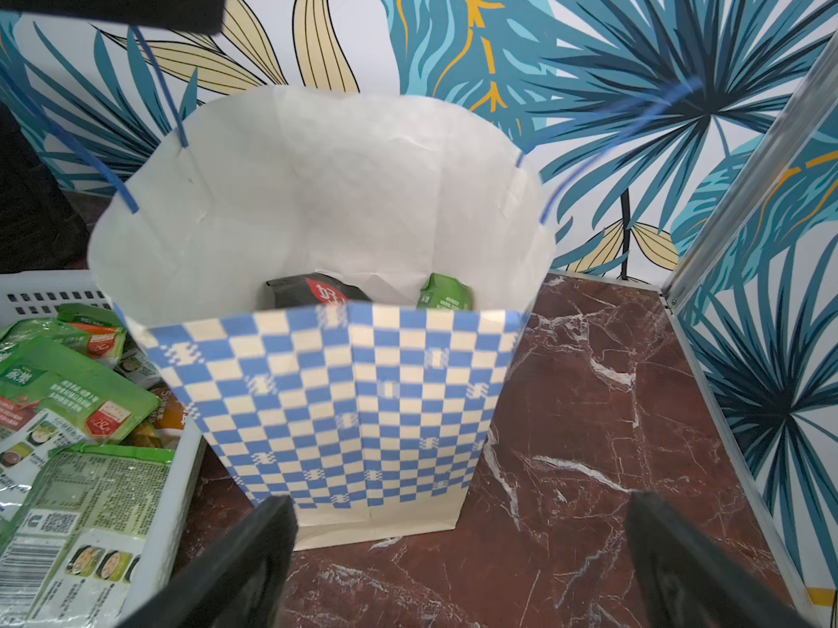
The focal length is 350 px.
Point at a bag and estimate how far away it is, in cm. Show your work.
Pixel: (339, 400)
Opposite edges: (97, 224), (505, 374)
Size in pixels = √((505 − 97)² + (374 − 224)²) = 435 px
Actual size ≈ 21.1 cm
Depth = focal length × actual size ÷ size in pixels = 350 × 21.1 ÷ 435 = 17.0 cm
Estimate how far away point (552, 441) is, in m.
0.425
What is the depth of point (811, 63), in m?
0.448
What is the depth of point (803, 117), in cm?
46.3
